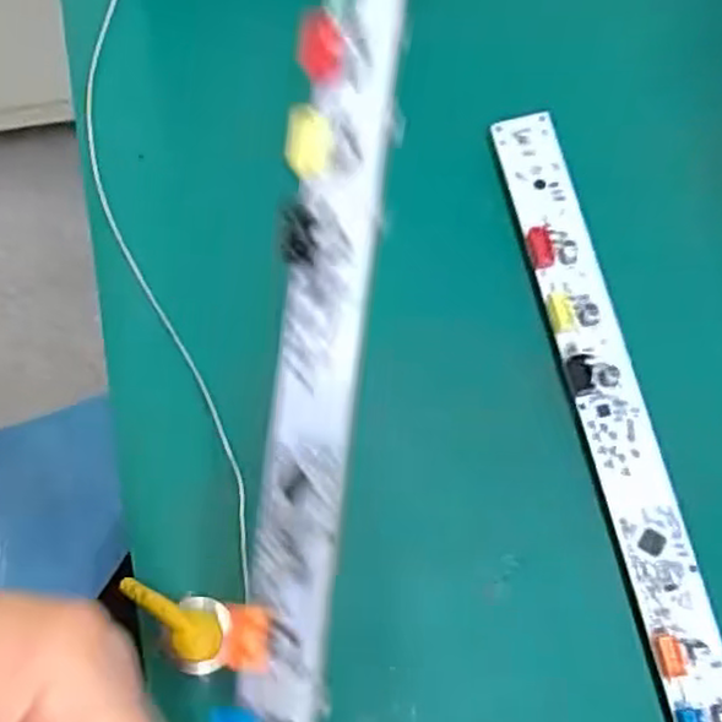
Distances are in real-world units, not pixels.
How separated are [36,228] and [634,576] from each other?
1.027 m

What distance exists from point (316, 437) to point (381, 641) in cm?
10.9

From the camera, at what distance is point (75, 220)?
113.2 cm

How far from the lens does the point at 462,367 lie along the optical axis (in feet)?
0.955

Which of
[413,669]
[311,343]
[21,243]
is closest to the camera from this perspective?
[311,343]

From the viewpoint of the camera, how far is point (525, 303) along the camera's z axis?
30.3cm

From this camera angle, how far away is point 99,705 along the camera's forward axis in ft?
0.582

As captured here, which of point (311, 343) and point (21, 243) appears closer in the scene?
point (311, 343)

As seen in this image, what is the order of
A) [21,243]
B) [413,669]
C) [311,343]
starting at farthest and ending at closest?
[21,243], [413,669], [311,343]

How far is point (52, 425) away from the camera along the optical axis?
0.525 metres

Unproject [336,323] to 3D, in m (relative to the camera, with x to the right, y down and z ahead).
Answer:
(-0.006, -0.008, 0.199)

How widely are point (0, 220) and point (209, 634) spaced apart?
39.40 inches

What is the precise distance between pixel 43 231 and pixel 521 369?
971 millimetres

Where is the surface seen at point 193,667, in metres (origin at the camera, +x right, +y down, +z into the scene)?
(-0.054, 0.099, 0.257)

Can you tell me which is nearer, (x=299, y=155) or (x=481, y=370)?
(x=299, y=155)

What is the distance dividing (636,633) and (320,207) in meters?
0.168

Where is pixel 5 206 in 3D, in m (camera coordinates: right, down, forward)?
(-0.474, -0.201, 1.126)

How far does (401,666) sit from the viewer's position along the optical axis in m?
0.267

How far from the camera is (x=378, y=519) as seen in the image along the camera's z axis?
0.275 metres

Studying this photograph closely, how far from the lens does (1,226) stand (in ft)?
3.657

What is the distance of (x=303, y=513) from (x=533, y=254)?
0.157 m

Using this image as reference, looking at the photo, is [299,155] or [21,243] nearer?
[299,155]

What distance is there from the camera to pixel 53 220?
1126 mm
